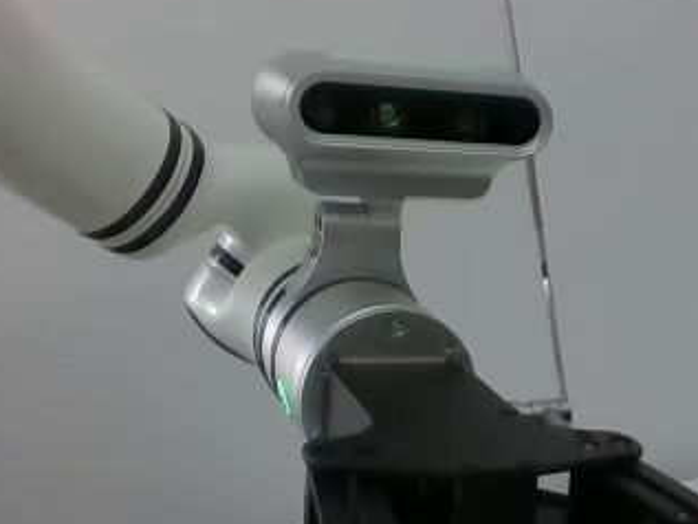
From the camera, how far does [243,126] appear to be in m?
0.81

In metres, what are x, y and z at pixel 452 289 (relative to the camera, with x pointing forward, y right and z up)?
(0.817, 0.063, -0.017)

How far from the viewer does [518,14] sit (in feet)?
2.64

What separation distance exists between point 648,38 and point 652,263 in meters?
0.14

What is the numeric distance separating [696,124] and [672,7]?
7.3 centimetres

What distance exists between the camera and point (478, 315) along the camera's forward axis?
0.82 m

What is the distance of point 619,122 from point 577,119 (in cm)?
2.6

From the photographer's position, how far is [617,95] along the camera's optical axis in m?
0.81

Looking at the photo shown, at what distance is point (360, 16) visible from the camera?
0.80 metres

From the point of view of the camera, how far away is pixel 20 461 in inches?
32.22

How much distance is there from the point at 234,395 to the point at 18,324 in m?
0.13

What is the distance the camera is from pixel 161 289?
81.2 cm

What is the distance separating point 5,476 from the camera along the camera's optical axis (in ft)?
2.69

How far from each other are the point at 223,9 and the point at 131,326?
0.642ft

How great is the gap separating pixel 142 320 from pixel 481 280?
8.05 inches

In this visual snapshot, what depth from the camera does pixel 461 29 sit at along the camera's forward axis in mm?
805

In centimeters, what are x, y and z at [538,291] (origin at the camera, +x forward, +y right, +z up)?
(81.7, 11.7, -1.8)

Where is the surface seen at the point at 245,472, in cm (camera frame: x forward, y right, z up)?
(81.9, -6.2, -12.8)
